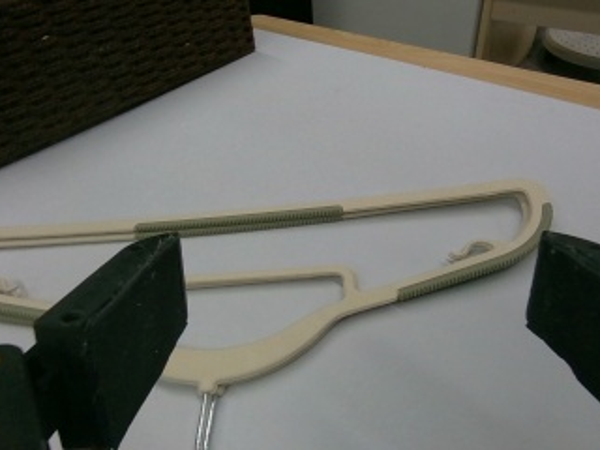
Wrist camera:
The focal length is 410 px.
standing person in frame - no
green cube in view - no
